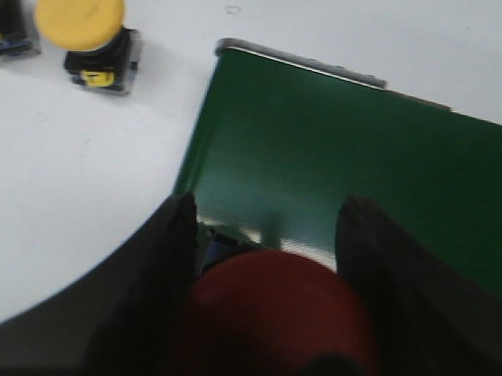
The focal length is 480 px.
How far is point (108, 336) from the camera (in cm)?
6.8
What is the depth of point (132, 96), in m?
0.282
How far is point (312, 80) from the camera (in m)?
0.221
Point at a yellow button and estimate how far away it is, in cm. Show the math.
Location: (81, 5)
Opposite edges: (35, 10), (123, 10)
Span in pixels = 123 - 35 = 88 px
Real span: about 3.7 cm
Distance = focal length * real span / span in pixels = 480 * 3.7 / 88 = 20.2 cm
